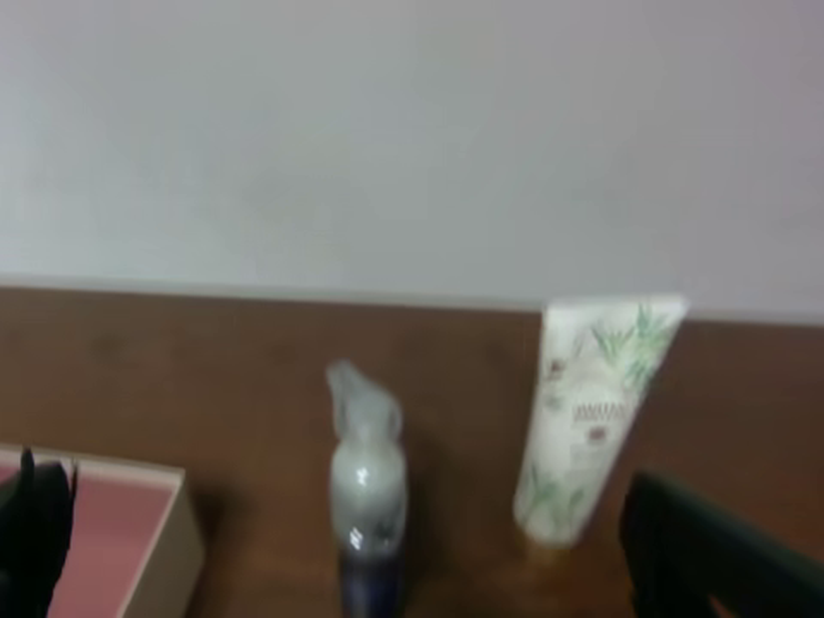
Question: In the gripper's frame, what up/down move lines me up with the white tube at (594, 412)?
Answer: Down 11.6cm

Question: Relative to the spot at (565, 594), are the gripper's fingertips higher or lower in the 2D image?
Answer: Higher

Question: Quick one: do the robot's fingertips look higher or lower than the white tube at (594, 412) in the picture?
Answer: Lower

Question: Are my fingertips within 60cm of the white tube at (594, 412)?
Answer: Yep

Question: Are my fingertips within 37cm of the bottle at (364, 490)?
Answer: Yep

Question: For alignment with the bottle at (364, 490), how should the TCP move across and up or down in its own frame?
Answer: Right 0.9cm, down 14.0cm

